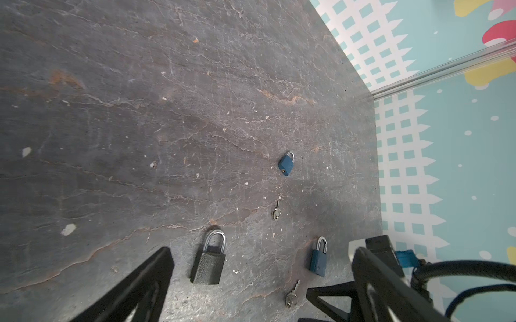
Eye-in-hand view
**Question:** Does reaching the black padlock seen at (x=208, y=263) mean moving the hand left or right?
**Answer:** Left

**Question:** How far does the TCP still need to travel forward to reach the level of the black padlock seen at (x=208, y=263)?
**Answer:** ~62 mm

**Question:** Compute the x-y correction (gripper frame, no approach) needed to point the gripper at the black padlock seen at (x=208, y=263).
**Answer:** Left by 55 mm / down by 94 mm

